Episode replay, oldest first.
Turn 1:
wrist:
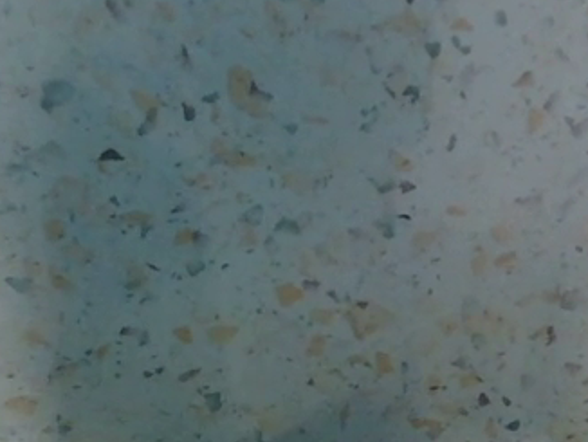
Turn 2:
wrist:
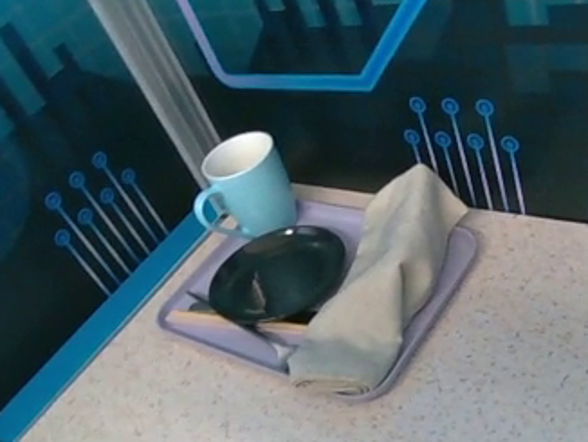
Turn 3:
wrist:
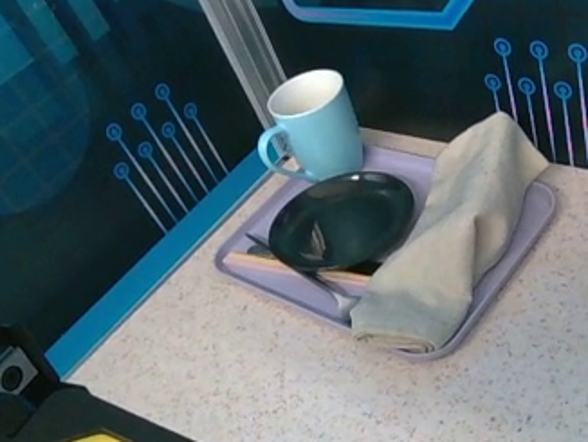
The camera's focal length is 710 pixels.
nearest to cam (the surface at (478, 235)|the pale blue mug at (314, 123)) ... The surface at (478, 235).
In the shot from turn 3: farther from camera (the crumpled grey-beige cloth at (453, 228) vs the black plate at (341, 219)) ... The black plate.
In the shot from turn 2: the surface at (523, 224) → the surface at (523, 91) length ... 5.7in.
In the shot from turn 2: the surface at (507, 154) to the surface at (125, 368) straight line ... 17.7in.
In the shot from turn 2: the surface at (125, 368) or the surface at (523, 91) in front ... The surface at (523, 91).
